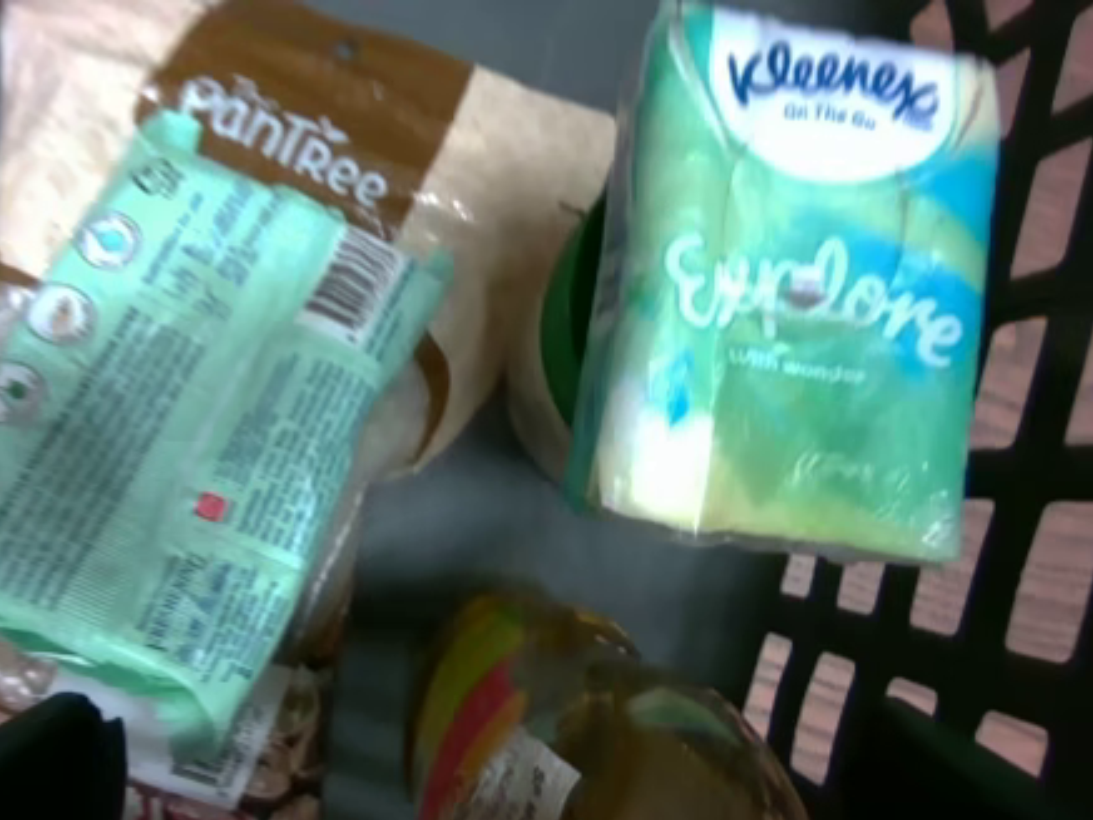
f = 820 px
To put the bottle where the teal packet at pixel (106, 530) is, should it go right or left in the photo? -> left
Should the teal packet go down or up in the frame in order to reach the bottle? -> down
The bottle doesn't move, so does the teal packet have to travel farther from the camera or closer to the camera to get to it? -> closer
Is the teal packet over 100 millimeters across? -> no
